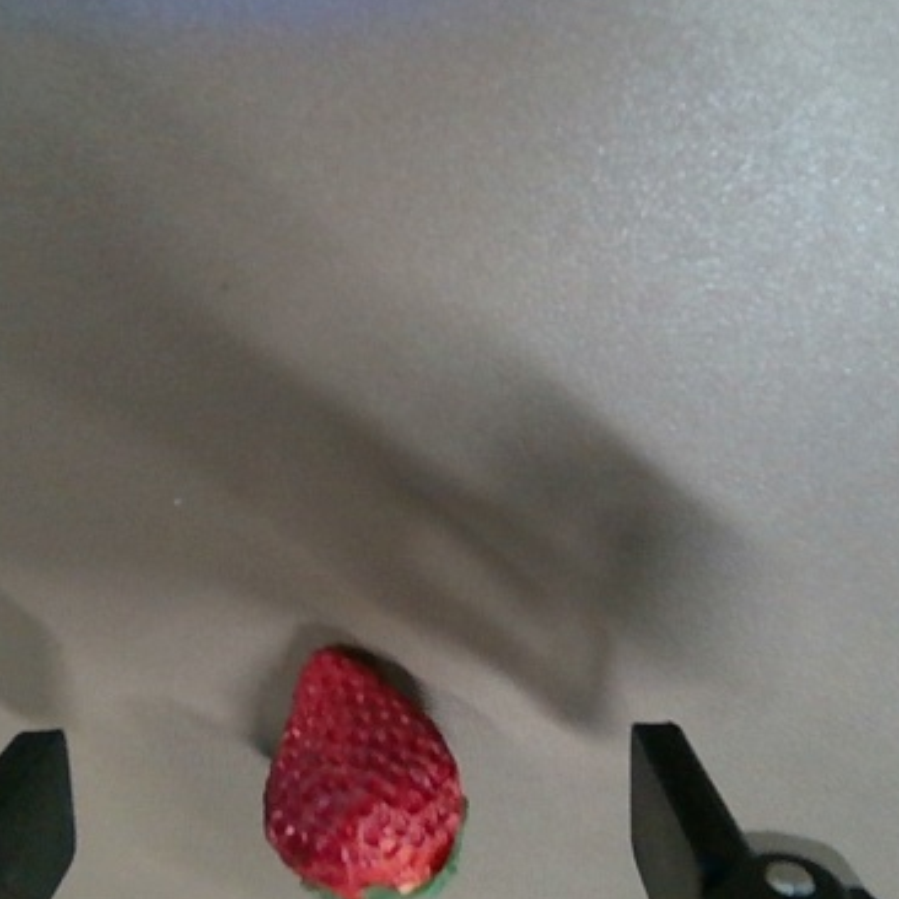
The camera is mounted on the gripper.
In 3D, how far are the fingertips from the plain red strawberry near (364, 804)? Around 2.7 cm, I'd say.
